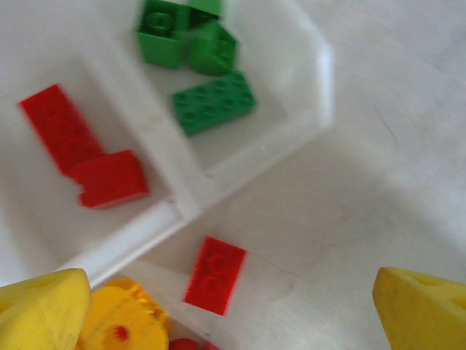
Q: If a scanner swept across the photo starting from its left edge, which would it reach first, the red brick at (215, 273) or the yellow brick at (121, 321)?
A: the yellow brick
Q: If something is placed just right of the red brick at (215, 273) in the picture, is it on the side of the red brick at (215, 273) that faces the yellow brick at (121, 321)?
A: no
